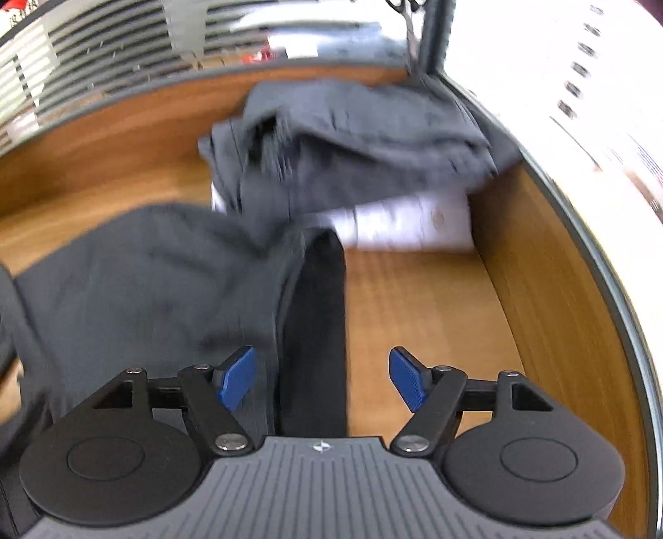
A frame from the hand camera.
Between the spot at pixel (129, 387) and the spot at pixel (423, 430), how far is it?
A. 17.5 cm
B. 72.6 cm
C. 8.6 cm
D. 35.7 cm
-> C
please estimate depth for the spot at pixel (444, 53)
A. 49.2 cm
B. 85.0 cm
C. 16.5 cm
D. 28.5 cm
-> D
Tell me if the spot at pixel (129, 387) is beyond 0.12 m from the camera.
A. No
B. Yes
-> A
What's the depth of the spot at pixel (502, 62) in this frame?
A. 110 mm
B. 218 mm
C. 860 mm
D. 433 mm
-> B
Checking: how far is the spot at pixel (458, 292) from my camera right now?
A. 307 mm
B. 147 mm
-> A
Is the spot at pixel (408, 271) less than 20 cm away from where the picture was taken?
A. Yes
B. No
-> B
